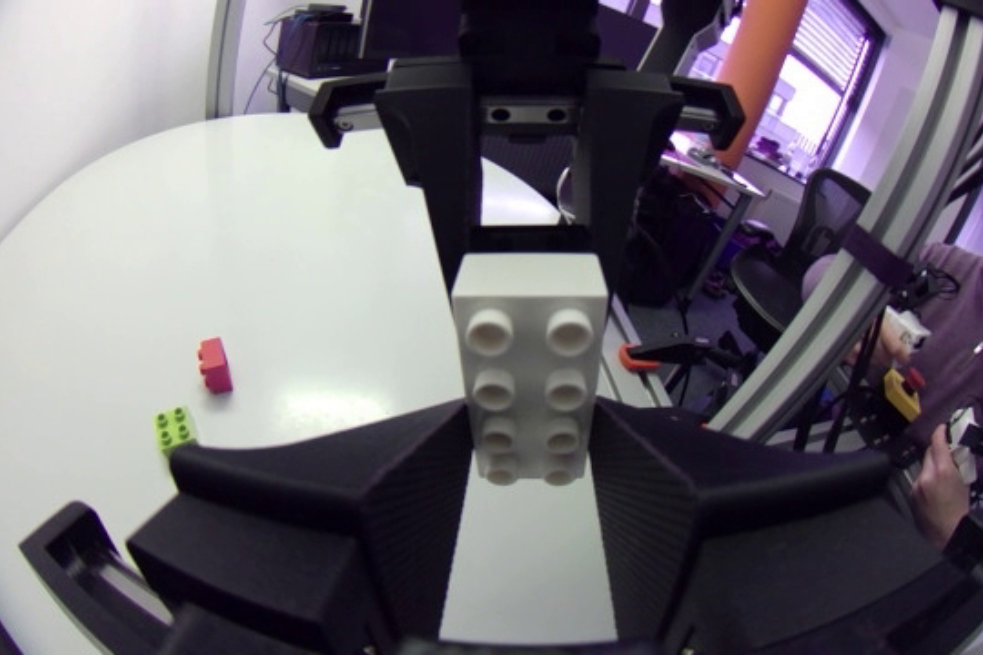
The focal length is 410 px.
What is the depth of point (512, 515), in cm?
26.9
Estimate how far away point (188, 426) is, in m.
0.210
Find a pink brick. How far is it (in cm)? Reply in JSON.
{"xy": [213, 364], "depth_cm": 24.5}
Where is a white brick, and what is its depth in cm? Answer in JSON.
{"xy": [532, 364], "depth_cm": 8.8}
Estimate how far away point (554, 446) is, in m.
0.100
